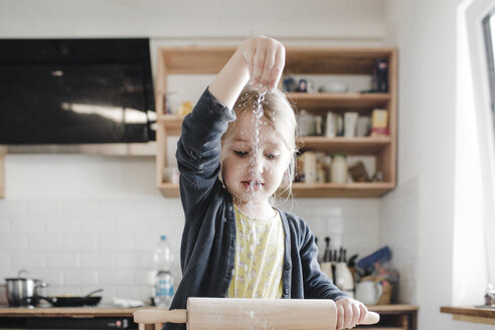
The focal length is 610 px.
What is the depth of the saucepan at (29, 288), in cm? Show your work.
Edge pixels: (4, 285), (48, 285)
True size ≈ 22.5 cm
Apparent size = 48 − 4 = 44 px
Distance = focal length × true size / apparent size = 610 × 22.5 / 44 = 311.9 cm
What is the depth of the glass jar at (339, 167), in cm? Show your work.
Edge pixels: (339, 153), (339, 184)
True size ≈ 16.6 cm
Apparent size = 184 − 153 = 31 px
Distance = focal length × true size / apparent size = 610 × 16.6 / 31 = 326.6 cm
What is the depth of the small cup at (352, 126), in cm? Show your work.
Edge pixels: (351, 111), (350, 137)
True size ≈ 14.2 cm
Apparent size = √((351 − 350)² + (137 − 111)²) = 26 px
Distance = focal length × true size / apparent size = 610 × 14.2 / 26 = 333.2 cm
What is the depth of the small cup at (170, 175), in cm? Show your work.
Edge pixels: (172, 166), (172, 184)
True size ≈ 9.9 cm
Apparent size = 184 − 166 = 18 px
Distance = focal length × true size / apparent size = 610 × 9.9 / 18 = 335.5 cm
